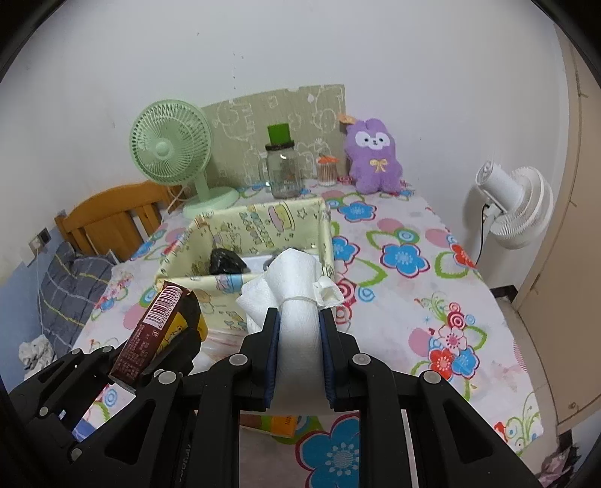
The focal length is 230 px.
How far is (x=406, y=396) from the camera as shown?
0.202 feet

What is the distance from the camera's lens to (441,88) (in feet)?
1.493

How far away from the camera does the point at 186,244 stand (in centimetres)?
29.1

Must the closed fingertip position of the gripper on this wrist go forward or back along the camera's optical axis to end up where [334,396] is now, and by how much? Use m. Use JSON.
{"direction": "back", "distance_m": 0.063}

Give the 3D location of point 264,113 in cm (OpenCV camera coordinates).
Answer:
(-9.8, -41.1, 56.8)

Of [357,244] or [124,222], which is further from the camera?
[124,222]

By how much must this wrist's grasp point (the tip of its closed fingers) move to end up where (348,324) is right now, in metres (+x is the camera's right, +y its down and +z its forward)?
(0.059, 0.045, 0.137)

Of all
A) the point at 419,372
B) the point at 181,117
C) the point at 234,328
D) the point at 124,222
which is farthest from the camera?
the point at 124,222

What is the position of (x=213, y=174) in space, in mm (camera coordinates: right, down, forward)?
(-280, -271, 687)

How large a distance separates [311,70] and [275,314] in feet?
2.158

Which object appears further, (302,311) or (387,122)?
(387,122)

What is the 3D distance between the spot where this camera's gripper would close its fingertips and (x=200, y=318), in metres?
0.070

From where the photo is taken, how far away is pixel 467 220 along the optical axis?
2.370 feet

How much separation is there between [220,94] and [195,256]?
52.8 centimetres

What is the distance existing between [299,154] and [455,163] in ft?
1.724

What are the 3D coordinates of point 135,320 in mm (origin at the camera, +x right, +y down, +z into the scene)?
(-276, 106, 308)

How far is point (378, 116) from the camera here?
55.1cm

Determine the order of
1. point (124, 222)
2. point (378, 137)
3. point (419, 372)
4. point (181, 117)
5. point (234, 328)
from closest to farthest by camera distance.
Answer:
point (419, 372) < point (234, 328) < point (181, 117) < point (378, 137) < point (124, 222)

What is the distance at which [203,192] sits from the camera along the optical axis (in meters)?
0.592

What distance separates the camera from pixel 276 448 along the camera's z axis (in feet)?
0.528

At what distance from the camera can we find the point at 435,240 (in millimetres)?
369

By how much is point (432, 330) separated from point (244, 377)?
0.249 meters

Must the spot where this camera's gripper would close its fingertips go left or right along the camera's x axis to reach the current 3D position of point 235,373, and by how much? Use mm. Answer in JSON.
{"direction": "left", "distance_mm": 23}

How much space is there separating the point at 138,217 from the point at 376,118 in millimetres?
945

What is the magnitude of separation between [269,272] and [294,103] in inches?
23.87

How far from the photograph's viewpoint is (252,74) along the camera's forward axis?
49.0cm

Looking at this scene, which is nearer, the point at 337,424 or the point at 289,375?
the point at 289,375
